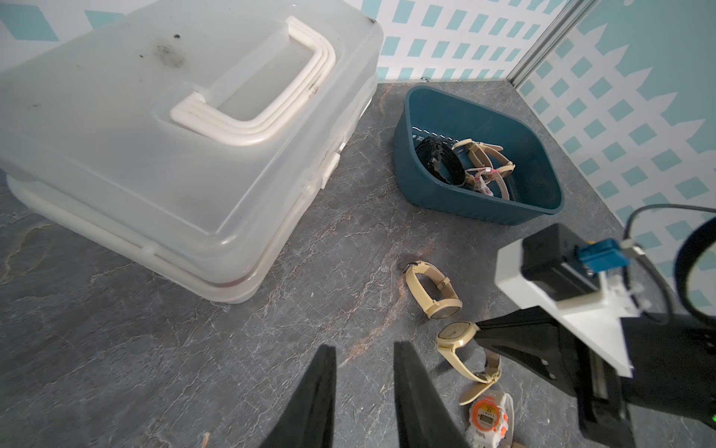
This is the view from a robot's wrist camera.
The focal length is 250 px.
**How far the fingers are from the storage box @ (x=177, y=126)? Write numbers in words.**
fourteen centimetres

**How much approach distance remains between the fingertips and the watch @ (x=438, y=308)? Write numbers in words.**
twelve centimetres

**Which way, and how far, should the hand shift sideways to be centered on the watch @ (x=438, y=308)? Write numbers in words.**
eight centimetres right

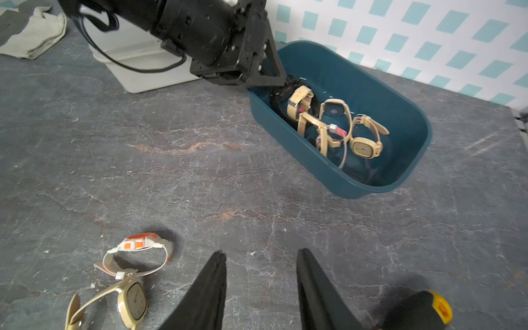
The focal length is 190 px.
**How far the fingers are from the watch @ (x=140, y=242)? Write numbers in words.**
sixteen centimetres

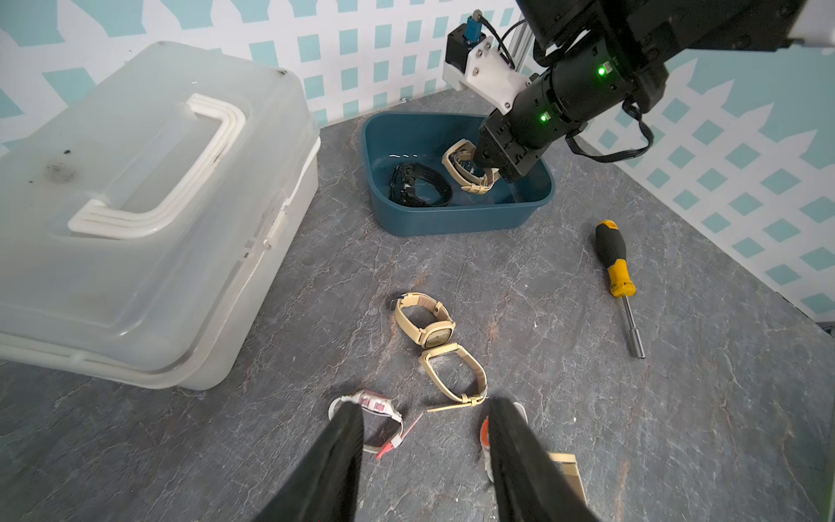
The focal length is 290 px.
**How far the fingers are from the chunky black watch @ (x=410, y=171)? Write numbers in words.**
thirty-one centimetres

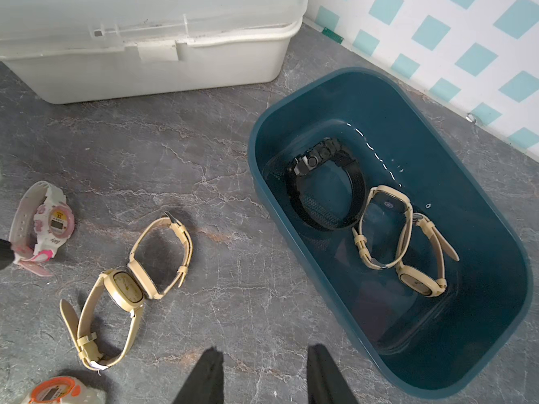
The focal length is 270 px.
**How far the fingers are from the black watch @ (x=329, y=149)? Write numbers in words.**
nineteen centimetres

